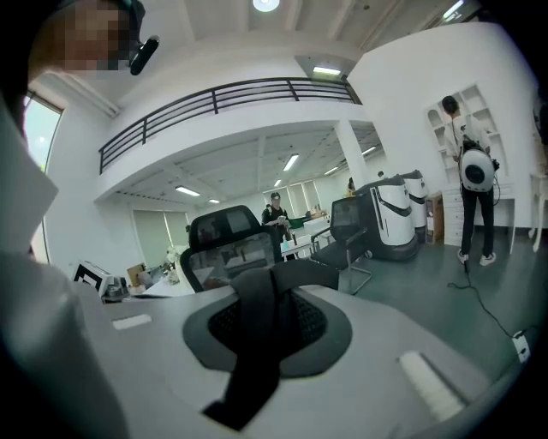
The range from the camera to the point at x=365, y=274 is 1.3 m.
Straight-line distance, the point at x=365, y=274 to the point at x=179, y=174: 4.0 m.
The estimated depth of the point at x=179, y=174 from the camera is 2.7 m.
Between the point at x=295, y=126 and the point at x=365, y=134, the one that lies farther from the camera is the point at x=365, y=134.
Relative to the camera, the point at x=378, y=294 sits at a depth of 1.0 m.
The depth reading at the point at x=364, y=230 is 1.1 m.
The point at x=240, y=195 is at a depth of 5.3 m.
